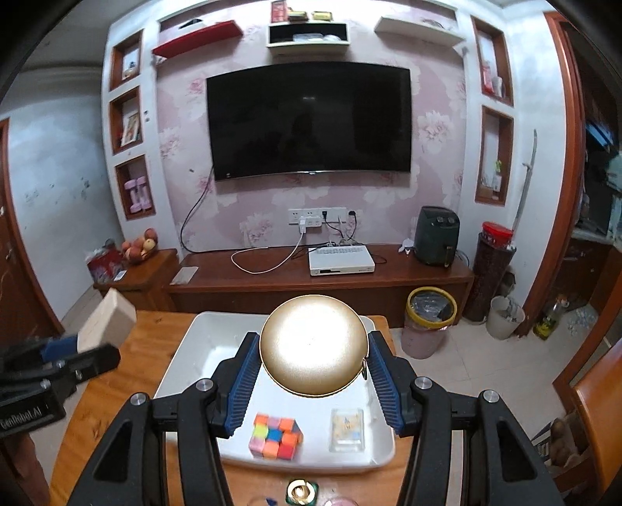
### If something struck the white bin @ (175, 362) on its right as seen in the photo, would the white bin @ (175, 362) move toward the edge or the middle of the frame?
the edge

### If you had to point to where the white bin @ (175, 362) is, would you point left or right of centre?
left

